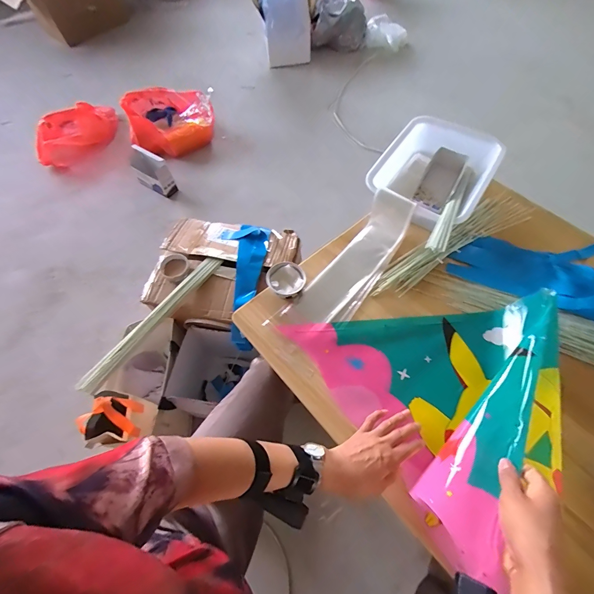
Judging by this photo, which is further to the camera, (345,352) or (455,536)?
(345,352)

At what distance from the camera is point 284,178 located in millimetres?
1723

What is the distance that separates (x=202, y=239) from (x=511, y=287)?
88.5cm

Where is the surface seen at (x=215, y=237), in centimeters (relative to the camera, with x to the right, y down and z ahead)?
(-27.1, -19.6, 108.0)

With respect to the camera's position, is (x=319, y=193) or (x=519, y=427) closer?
(x=519, y=427)

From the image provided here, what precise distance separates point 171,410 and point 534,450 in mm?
860

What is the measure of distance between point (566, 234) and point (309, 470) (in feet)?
2.674

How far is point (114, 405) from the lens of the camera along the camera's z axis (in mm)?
785

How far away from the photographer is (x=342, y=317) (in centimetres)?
68.8

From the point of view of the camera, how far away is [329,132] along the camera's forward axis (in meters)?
1.689

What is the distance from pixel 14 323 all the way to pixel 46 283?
0.233 metres

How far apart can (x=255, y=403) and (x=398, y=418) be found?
26.3 cm

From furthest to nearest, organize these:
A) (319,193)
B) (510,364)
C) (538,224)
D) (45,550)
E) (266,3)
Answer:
(266,3)
(319,193)
(538,224)
(510,364)
(45,550)

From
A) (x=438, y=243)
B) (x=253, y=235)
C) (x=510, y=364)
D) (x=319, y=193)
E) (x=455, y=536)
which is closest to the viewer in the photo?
(x=455, y=536)

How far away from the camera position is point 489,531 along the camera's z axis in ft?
1.214

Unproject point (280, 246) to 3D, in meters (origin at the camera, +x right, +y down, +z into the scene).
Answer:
(-0.052, -0.163, 1.049)

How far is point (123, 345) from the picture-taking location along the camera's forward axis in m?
0.824

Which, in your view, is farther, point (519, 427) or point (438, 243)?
point (438, 243)

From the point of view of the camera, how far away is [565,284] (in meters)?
0.720

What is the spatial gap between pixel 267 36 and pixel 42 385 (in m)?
2.369

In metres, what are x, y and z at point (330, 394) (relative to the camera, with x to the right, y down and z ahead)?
(0.063, 0.184, 0.615)

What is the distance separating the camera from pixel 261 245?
104.1cm

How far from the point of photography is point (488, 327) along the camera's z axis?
68.2 cm
